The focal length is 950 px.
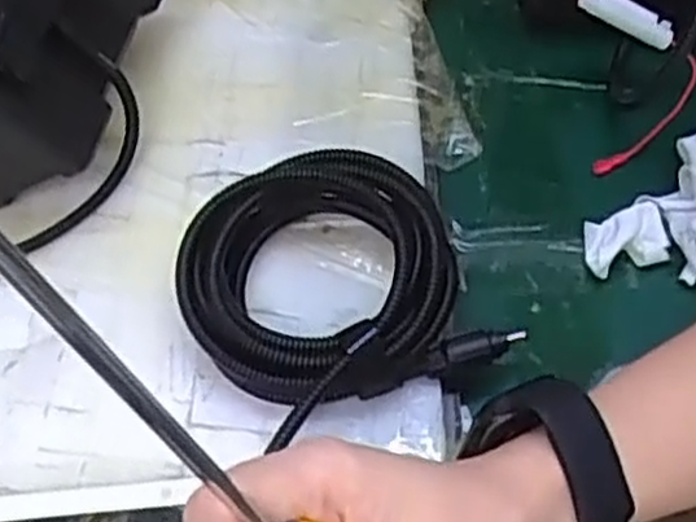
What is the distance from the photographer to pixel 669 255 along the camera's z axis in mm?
471

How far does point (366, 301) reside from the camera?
46.4 centimetres

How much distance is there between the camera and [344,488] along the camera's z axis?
0.27 m

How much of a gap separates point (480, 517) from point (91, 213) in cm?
30.8

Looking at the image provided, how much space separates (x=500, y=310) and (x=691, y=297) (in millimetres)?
93

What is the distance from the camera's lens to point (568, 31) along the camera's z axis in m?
0.55

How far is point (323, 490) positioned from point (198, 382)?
19.7 centimetres

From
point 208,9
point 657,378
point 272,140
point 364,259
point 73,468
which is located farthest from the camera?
point 208,9

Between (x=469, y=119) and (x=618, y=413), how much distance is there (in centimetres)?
24.1

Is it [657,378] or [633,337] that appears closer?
[657,378]

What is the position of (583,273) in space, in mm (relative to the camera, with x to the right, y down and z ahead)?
(119, 6, 476)

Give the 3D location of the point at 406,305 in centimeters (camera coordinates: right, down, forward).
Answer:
(2.7, 1.9, 42.7)

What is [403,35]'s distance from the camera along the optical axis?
568 mm

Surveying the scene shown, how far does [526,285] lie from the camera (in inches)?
18.78

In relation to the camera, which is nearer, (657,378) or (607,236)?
(657,378)

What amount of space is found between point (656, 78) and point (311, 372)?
0.27 metres

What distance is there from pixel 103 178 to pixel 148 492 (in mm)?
184

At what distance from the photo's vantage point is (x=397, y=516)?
0.27 metres

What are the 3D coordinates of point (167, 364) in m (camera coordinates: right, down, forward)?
(-0.083, 0.048, 0.454)

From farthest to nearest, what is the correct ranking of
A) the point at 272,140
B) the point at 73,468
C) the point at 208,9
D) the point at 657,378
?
1. the point at 208,9
2. the point at 272,140
3. the point at 73,468
4. the point at 657,378

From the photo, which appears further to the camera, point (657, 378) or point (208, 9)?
point (208, 9)

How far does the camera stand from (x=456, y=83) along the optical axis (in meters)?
0.55

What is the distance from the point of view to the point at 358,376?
420 millimetres
